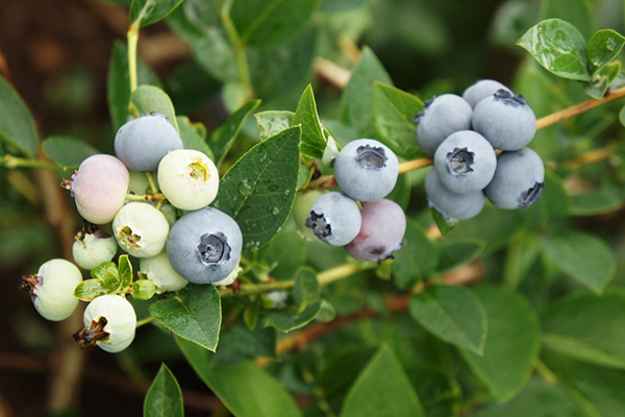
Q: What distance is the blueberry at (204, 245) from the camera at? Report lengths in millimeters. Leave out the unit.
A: 194
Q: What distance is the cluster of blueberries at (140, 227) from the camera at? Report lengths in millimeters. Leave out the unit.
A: 194
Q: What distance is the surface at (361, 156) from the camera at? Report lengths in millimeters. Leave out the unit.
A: 200
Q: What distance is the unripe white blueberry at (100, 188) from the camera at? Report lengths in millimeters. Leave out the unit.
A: 196
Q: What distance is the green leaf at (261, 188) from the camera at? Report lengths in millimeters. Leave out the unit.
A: 208
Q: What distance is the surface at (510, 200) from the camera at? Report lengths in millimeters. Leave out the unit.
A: 211
